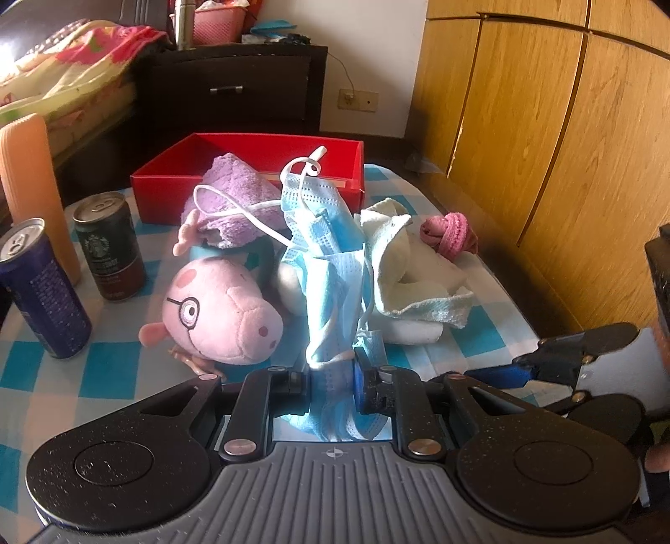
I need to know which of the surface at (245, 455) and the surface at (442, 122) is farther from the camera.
Between the surface at (245, 455) and the surface at (442, 122), the greater distance from the camera belongs to the surface at (442, 122).
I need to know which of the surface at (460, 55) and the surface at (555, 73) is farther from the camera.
Between the surface at (460, 55) and the surface at (555, 73), the greater distance from the camera belongs to the surface at (460, 55).
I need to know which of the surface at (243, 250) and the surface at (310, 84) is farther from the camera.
Between the surface at (243, 250) and the surface at (310, 84), the greater distance from the camera belongs to the surface at (310, 84).
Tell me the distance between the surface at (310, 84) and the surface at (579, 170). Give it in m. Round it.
The surface at (579, 170) lies at a distance from the surface at (310, 84) of about 0.70 m.
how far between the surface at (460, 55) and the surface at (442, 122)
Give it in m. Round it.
A straight line from the surface at (460, 55) to the surface at (442, 122) would be 0.27 m long.
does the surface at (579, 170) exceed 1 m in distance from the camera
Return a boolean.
false
